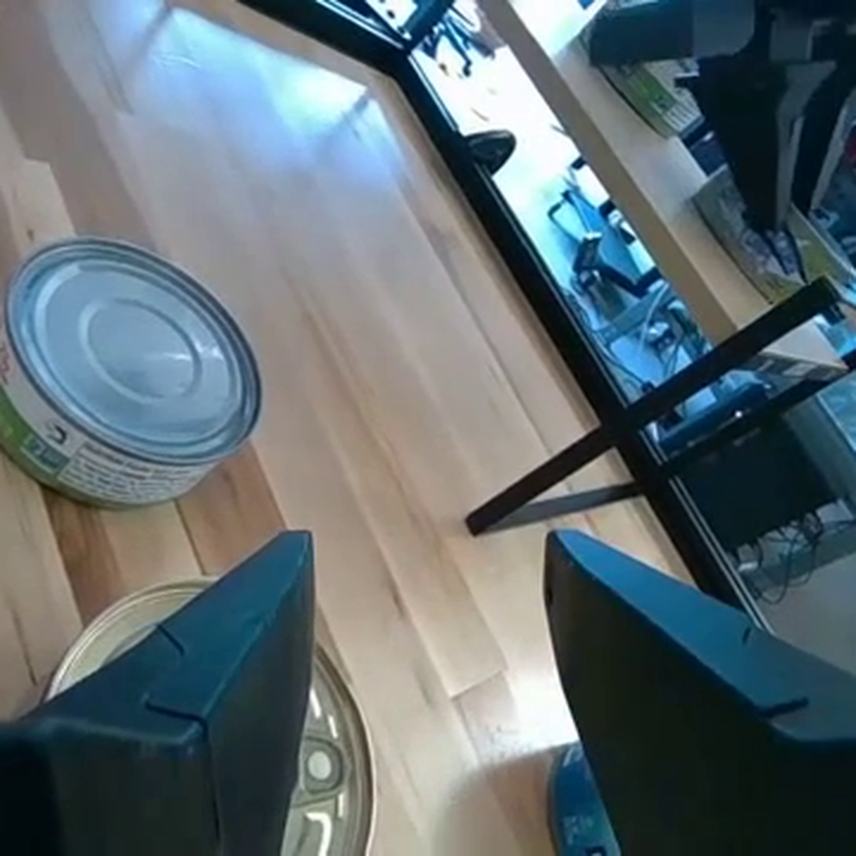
1. Someone meant to say 'the right one' of the gold-topped can located at [336, 800] and the silver-topped can located at [122, 369], as the camera sees them, but said 'the left one' by mistake. Which did they intend, the gold-topped can located at [336, 800] or the silver-topped can located at [122, 369]?
[A] the gold-topped can
[B] the silver-topped can
A
2. If I put my fingers on the left side of the silver-topped can located at [122, 369], from the camera's view, are they between the silver-topped can located at [122, 369] and the gold-topped can located at [336, 800]?
[A] yes
[B] no
B
